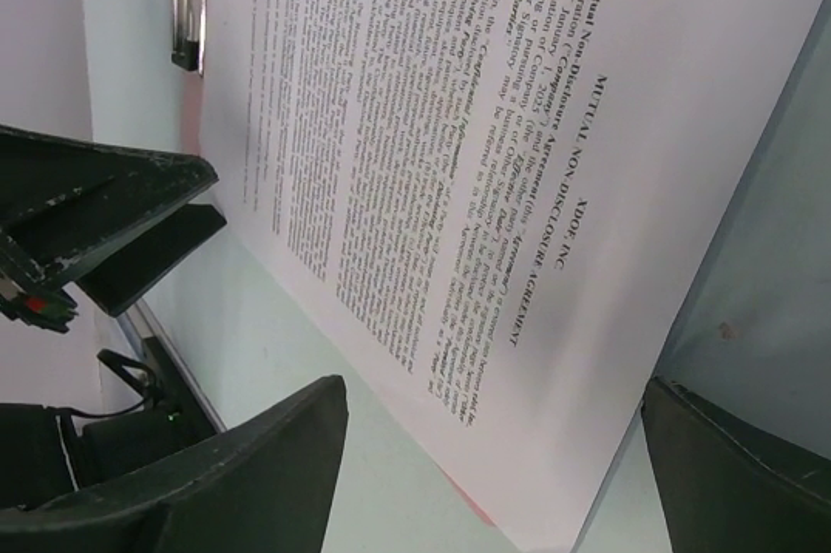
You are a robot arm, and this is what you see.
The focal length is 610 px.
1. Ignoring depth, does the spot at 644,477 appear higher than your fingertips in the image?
no
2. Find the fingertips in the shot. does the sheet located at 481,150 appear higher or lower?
higher
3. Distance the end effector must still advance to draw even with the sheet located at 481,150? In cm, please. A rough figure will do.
7
